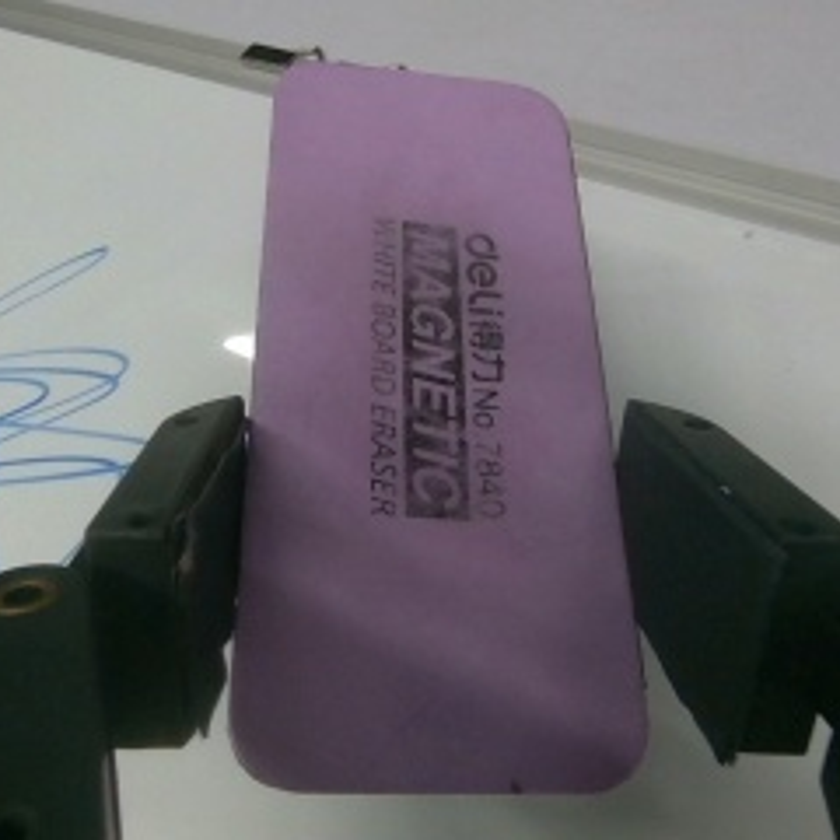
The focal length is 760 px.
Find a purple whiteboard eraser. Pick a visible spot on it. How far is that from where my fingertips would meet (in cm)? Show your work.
Where the fingertips would meet: at (415, 463), depth: about 11.2 cm
Purple whiteboard eraser: at (435, 642), depth: about 8.6 cm
Ahead = object depth - fingertip depth = 8.6 - 11.2 = -2.6 cm
Right of the fingertips: about 0.0 cm
Down from the fingertips: about 1.9 cm
Straight-line distance = sqrt(ahead^2 + right^2 + down^2) = sqrt((-2.6)^2 + 0.0^2 + 1.9^2) = 3.2 cm
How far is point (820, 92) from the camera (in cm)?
20.8
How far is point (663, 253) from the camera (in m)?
0.18
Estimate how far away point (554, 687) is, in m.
0.09
